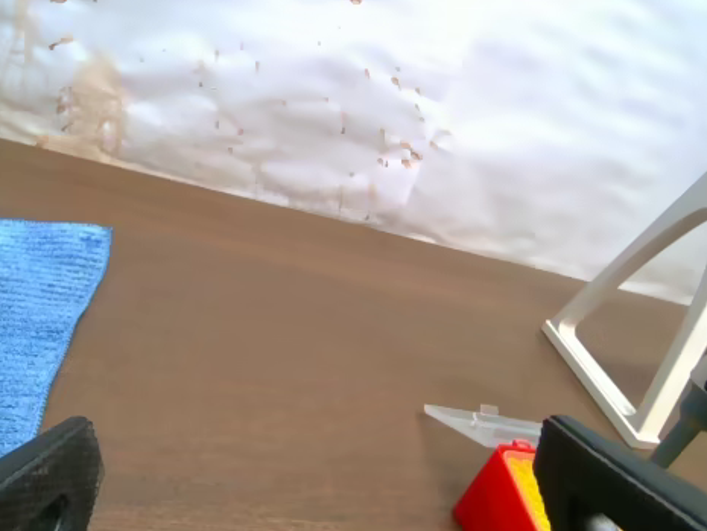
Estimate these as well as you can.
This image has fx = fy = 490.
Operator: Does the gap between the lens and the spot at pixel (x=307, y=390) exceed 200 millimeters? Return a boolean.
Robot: true
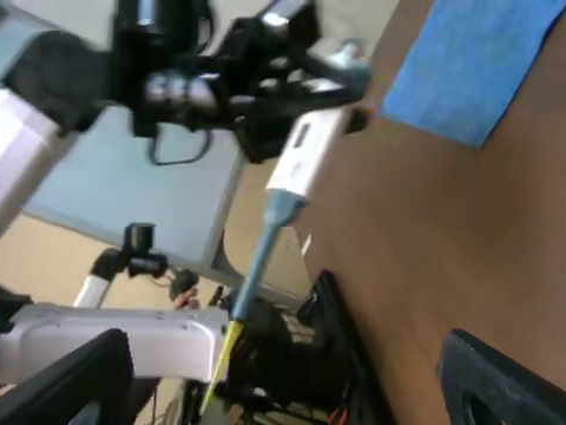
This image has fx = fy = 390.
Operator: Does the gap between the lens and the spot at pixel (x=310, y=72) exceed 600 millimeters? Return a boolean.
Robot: false
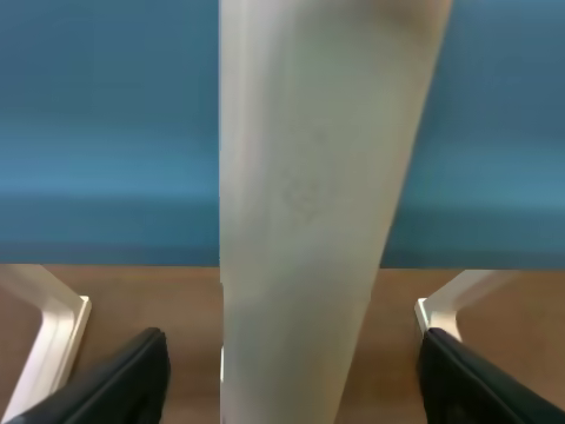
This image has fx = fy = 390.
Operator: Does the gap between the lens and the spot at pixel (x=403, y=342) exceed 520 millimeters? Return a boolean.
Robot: false
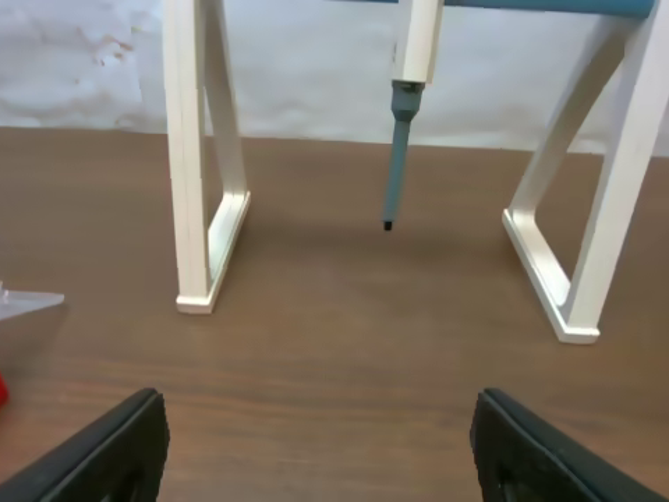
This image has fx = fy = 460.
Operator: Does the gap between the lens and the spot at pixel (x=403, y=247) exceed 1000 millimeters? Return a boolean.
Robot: false
